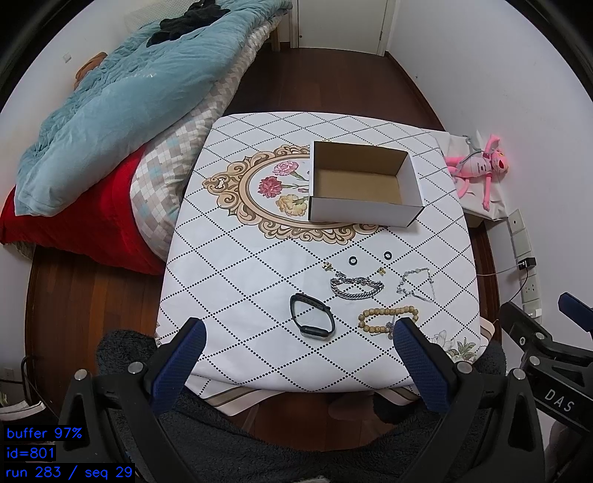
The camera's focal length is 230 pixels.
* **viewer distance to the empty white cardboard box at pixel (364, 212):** 13.1 inches
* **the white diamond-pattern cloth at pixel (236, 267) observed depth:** 13.6 inches
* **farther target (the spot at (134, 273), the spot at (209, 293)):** The spot at (134, 273)
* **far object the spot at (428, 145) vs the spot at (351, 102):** The spot at (351, 102)
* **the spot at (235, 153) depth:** 16.9 inches
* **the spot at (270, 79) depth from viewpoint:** 50.5 inches
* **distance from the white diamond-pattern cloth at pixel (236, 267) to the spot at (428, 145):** 20.3 inches
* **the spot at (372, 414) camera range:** 18.3 inches
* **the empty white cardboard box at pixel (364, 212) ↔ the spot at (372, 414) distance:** 20.1 inches
